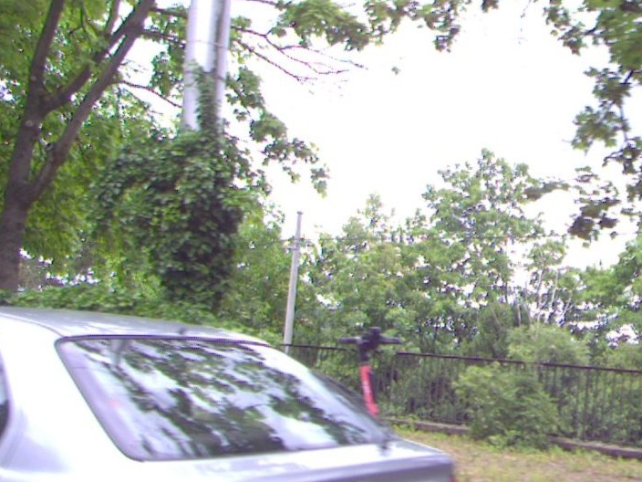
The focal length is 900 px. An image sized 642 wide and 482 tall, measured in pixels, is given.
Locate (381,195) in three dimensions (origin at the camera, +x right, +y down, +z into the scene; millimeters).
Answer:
(2540, -1769, 37311)

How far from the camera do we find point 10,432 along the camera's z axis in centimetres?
335

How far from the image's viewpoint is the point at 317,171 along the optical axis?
12638 mm

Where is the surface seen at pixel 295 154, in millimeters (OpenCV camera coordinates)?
(-268, -1061, 12215)

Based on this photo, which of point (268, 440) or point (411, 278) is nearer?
point (268, 440)

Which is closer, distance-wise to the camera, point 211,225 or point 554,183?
point 211,225

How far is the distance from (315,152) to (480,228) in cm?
2522

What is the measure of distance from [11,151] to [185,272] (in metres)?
7.03

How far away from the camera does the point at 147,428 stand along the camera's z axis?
4276mm

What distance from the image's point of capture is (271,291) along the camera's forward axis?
129 feet

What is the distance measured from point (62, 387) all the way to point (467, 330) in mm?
34289

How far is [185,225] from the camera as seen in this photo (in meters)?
8.42

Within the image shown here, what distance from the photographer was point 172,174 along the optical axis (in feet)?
27.7

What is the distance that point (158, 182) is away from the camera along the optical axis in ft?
28.0

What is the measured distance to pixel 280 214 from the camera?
1549 inches

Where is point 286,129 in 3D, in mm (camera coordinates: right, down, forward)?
(-375, -1369, 12227)

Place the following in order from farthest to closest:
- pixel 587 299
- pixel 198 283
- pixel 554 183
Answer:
1. pixel 587 299
2. pixel 554 183
3. pixel 198 283

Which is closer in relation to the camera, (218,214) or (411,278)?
(218,214)

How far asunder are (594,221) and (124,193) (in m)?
4.59

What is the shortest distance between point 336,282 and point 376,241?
350 cm

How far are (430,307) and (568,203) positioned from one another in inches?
946

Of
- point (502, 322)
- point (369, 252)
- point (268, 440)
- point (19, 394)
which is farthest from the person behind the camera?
point (369, 252)

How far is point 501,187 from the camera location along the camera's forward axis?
36.7 m
